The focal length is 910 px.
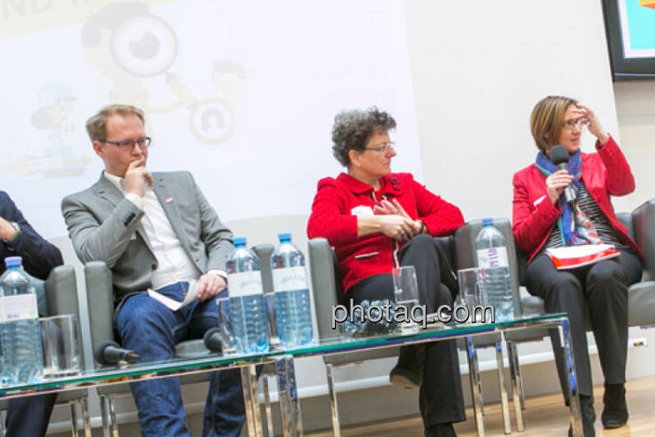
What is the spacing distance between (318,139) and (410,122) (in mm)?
399

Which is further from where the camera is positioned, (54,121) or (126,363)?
(54,121)

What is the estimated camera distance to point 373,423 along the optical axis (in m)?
3.62

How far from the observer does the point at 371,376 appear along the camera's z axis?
3604mm

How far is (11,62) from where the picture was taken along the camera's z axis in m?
3.46

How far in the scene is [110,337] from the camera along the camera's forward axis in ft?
9.28

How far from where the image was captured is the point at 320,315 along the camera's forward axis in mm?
2905

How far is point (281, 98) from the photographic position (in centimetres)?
365

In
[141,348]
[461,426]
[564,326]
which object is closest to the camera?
[564,326]

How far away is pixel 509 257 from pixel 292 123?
112cm

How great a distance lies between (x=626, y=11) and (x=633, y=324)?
72.0 inches

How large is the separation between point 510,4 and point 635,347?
5.35 feet

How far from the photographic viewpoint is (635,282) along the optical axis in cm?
292

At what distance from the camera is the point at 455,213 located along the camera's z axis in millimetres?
3097

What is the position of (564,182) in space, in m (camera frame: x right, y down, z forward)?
(0.76, -0.12, 2.85)

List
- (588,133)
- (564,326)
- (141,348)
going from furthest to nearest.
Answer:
(588,133), (141,348), (564,326)

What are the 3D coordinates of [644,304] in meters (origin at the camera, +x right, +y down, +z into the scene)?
(1.02, 0.28, 2.83)

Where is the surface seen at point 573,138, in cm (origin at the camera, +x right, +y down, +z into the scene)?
(86, -28, 310)

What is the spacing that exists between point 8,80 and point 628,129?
2.64m

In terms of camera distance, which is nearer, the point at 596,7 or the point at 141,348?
the point at 141,348

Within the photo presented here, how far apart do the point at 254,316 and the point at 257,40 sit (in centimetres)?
178

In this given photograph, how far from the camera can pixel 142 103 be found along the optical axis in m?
3.54
